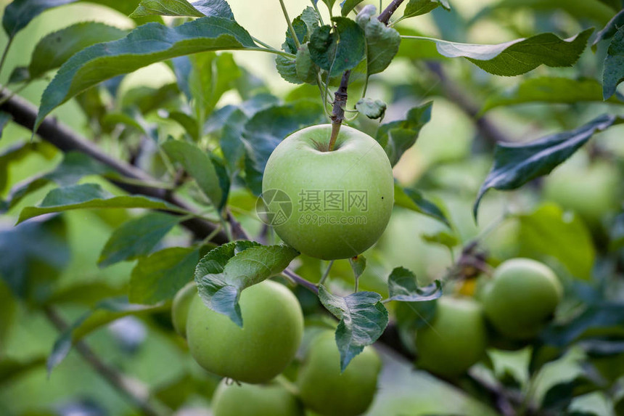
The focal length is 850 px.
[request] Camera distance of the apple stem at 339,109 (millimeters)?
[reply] Roughly 431 mm.
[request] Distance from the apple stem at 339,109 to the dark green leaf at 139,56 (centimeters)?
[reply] Roughly 10.6 cm.
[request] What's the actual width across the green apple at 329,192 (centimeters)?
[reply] Roughly 6.9 cm.
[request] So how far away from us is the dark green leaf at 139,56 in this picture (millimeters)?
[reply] Roughly 440 mm.
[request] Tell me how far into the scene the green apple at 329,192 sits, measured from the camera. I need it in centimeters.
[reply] Roughly 42.3 cm.
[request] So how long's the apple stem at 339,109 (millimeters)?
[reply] Roughly 41 mm.
